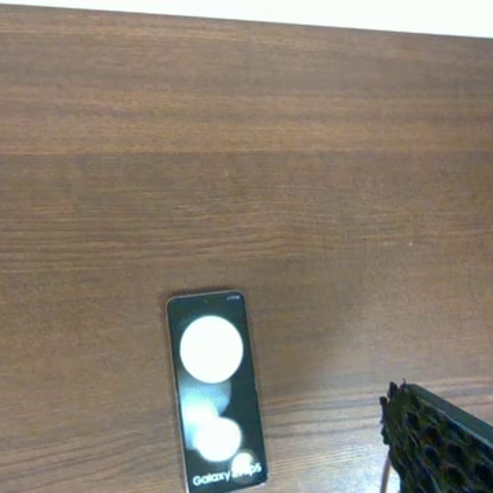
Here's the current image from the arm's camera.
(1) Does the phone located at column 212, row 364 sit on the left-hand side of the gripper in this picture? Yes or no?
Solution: no
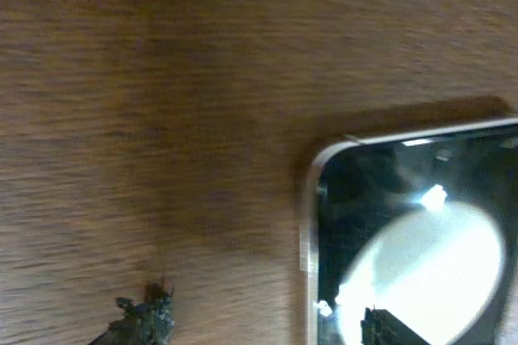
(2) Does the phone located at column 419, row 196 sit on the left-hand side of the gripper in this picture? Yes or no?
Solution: no
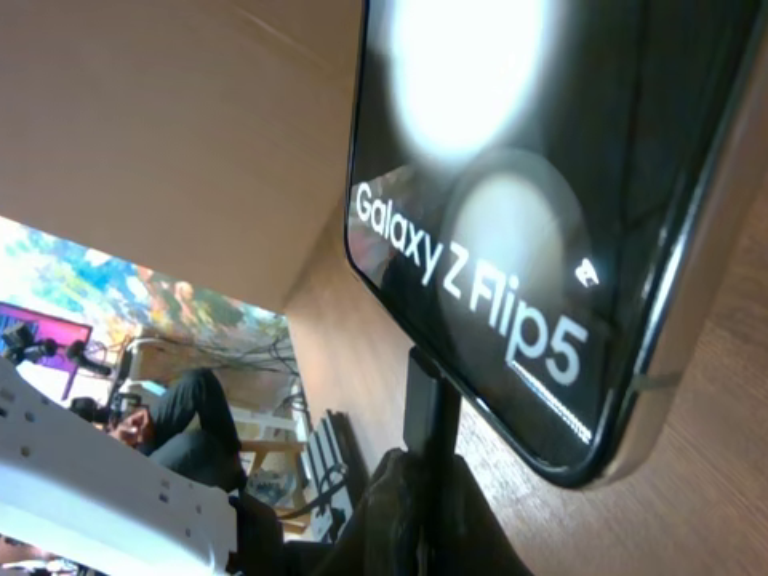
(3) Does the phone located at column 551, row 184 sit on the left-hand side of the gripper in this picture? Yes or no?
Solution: no
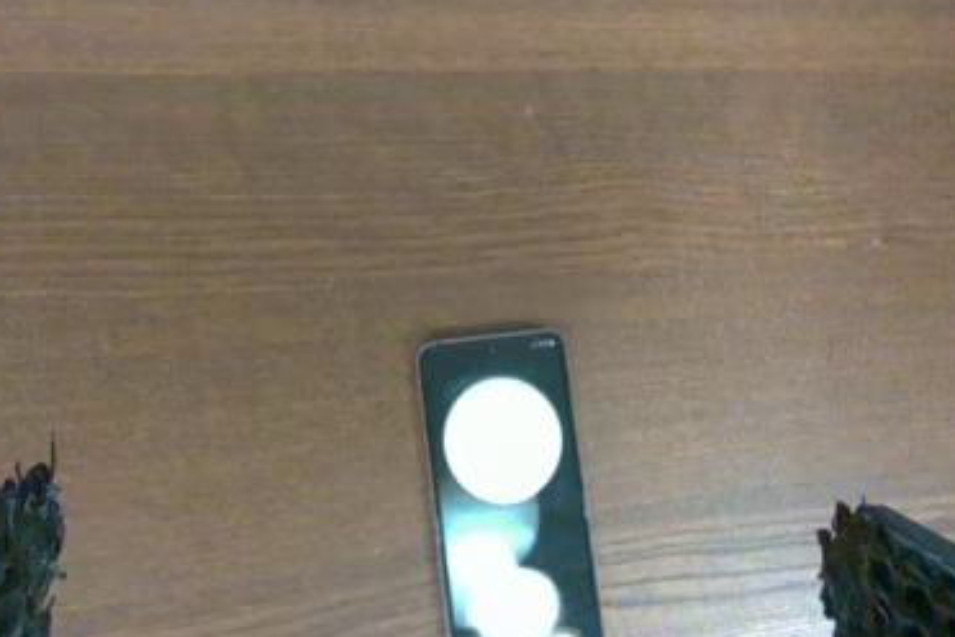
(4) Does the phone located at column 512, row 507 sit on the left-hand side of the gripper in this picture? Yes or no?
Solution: no
